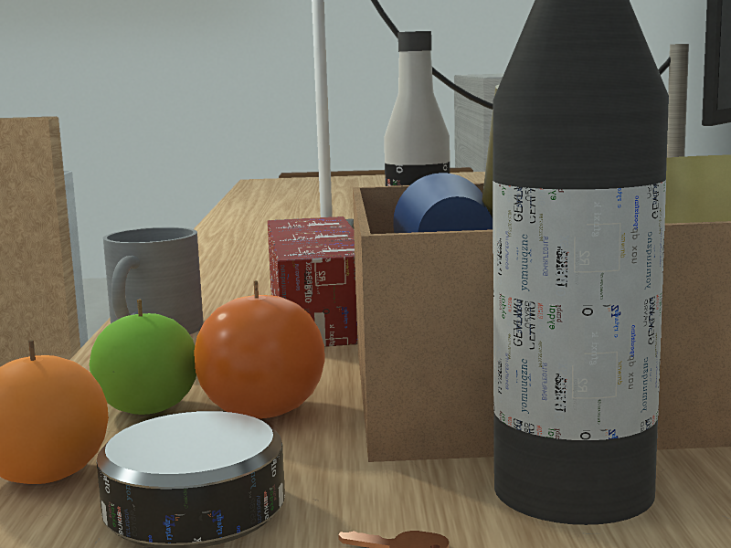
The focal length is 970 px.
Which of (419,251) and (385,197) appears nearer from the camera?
(419,251)

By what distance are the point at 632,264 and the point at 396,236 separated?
0.123m

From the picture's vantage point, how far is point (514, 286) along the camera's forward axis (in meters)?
0.427

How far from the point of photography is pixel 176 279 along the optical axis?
0.750 m

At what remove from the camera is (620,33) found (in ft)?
1.319

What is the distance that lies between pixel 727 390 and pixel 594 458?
0.400 feet

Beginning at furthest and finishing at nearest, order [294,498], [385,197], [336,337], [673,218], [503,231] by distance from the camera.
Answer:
[336,337]
[385,197]
[673,218]
[294,498]
[503,231]

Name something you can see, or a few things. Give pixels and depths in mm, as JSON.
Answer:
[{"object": "box", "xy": [317, 272], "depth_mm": 708}, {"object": "mug", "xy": [154, 274], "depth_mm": 741}, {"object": "can", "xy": [191, 479], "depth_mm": 414}]

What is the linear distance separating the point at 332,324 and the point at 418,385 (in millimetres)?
224

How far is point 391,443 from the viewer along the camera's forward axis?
507 mm

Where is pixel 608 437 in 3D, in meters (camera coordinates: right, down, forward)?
(0.106, 0.071, 0.425)

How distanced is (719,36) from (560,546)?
479mm

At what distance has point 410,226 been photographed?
603 mm

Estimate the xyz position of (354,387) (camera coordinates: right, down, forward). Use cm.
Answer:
(-0.7, 7.3, 62.7)

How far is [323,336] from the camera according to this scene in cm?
71.9

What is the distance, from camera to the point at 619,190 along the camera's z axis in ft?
1.321

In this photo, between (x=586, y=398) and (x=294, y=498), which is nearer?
(x=586, y=398)

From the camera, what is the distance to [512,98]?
1.354 ft
